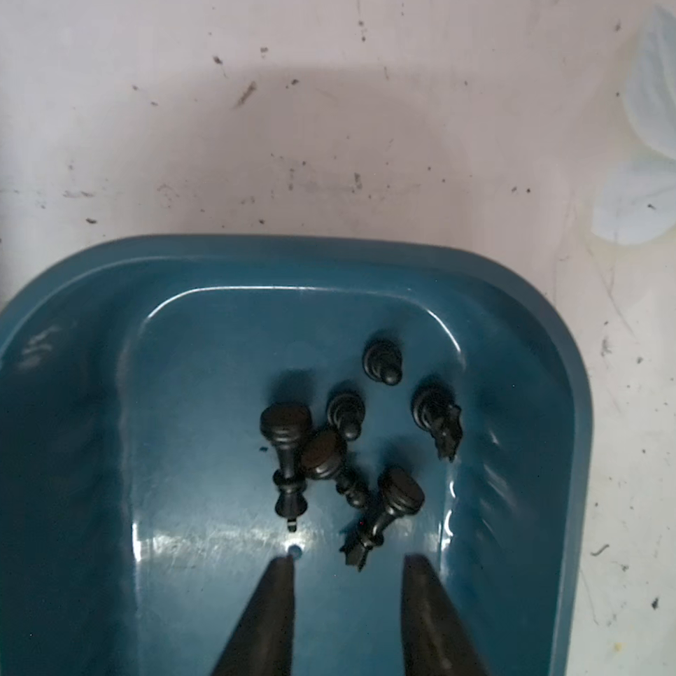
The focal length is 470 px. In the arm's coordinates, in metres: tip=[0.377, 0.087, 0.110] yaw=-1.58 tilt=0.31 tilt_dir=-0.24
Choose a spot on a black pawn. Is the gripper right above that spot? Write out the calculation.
Black pawn: pixel (325, 448)
Spot straight below the gripper: (325, 411)
Gap right in the picture ≈ 0.000 m
Gap up in the picture ≈ -0.010 m
Picture right, in the arm's axes = (cos(yaw), sin(yaw)) = (cos(-1.58), sin(-1.58)) = (-0.009, -1.000)
Picture up, in the arm's axes = (-sin(yaw), cos(yaw)) = (1.000, -0.009)
Move = gap right × picture right + gap up × picture up = 0.000 × (-0.009, -1.000) + (-0.010) × (1.000, -0.009) = (-0.010, 0.000) m
New position = tip + move = (0.377, 0.087) + (-0.010, 0.000) = (0.367, 0.087) m
Distance to move = √((-0.010)² + 0.000²) = 0.010 m
Lined up (within 0.02 m)? 0.010 < 0.02, so yes
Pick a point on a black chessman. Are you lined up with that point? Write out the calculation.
Black chessman: pixel (399, 492)
Spot straight below the gripper: (325, 411)
Gap right in the picture ≈ 0.028 m
Gap up in the picture ≈ -0.028 m
Picture right, in the arm's axes = (cos(yaw), sin(yaw)) = (cos(-1.58), sin(-1.58)) = (-0.009, -1.000)
Picture up, in the arm's axes = (-sin(yaw), cos(yaw)) = (1.000, -0.009)
Move = gap right × picture right + gap up × picture up = 0.028 × (-0.009, -1.000) + (-0.028) × (1.000, -0.009) = (-0.028, -0.028) m
New position = tip + move = (0.377, 0.087) + (-0.028, -0.028) = (0.349, 0.059) m
Distance to move = √((-0.028)² + (-0.028)²) = 0.040 m
Lined up (within 0.02 m)? 0.040 ≥ 0.02, so no
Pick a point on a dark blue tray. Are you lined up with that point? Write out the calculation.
Dark blue tray: pixel (134, 361)
Spot straight below the gripper: (325, 411)
Gap right in the picture ≈ -0.071 m
Gap up in the picture ≈ 0.019 m
Picture right, in the arm's axes = (cos(yaw), sin(yaw)) = (cos(-1.58), sin(-1.58)) = (-0.009, -1.000)
Picture up, in the arm's axes = (-sin(yaw), cos(yaw)) = (1.000, -0.009)
Move = gap right × picture right + gap up × picture up = -0.071 × (-0.009, -1.000) + 0.019 × (1.000, -0.009) = (0.020, 0.071) m
New position = tip + move = (0.377, 0.087) + (0.020, 0.071) = (0.397, 0.158) m
Distance to move = √(0.020² + 0.071²) = 0.074 m
Lined up (within 0.02 m)? 0.074 ≥ 0.02, so no
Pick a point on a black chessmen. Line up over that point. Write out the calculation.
Black chessmen: pixel (437, 413)
Spot straight below the gripper: (325, 411)
Gap right in the picture ≈ 0.042 m
Gap up in the picture ≈ 0.001 m
Picture right, in the arm's axes = (cos(yaw), sin(yaw)) = (cos(-1.58), sin(-1.58)) = (-0.009, -1.000)
Picture up, in the arm's axes = (-sin(yaw), cos(yaw)) = (1.000, -0.009)
Move = gap right × picture right + gap up × picture up = 0.042 × (-0.009, -1.000) + 0.001 × (1.000, -0.009) = (0.001, -0.042) m
New position = tip + move = (0.377, 0.087) + (0.001, -0.042) = (0.378, 0.045) m
Distance to move = √(0.001² + (-0.042)²) = 0.042 m
Lined up already (within 0.02 m)? 0.042 ≥ 0.02, so no
